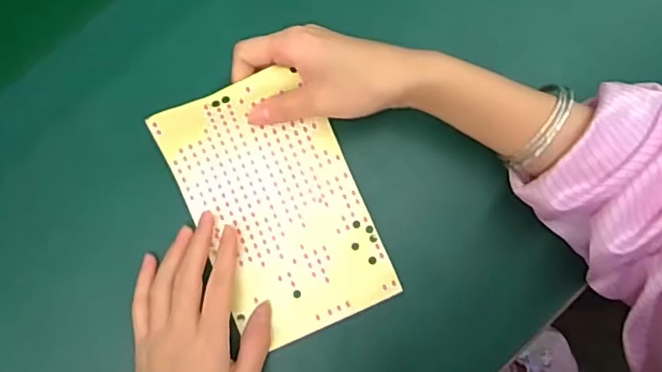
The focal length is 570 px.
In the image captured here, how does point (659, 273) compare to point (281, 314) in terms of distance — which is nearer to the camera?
point (659, 273)

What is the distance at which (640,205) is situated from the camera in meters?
0.336

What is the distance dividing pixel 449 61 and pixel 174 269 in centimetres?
22.1

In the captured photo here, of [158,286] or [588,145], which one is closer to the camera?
[588,145]

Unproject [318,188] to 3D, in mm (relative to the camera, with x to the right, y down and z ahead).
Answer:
(-9, 2, 412)

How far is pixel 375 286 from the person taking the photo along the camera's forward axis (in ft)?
1.317

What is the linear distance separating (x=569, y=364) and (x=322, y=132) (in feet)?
1.274

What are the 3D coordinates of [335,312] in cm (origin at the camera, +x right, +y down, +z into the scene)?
(0.3, 8.8, 39.9)

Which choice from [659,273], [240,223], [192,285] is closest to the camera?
[659,273]

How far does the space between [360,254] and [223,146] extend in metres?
0.123

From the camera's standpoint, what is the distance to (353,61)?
34.0 cm

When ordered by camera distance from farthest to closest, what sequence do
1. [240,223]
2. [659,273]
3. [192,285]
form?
[240,223]
[192,285]
[659,273]

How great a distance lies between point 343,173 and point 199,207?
0.348 feet

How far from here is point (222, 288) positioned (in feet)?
1.211

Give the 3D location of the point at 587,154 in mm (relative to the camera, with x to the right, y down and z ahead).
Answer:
(151, -19, 336)

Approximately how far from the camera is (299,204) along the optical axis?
0.411 metres

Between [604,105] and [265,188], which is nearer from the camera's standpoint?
[604,105]

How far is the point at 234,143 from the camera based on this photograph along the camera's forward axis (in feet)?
1.326

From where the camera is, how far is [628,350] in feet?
1.193

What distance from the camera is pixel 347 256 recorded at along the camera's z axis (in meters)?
0.405

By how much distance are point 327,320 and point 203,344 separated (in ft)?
0.287

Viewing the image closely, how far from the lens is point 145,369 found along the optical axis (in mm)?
366
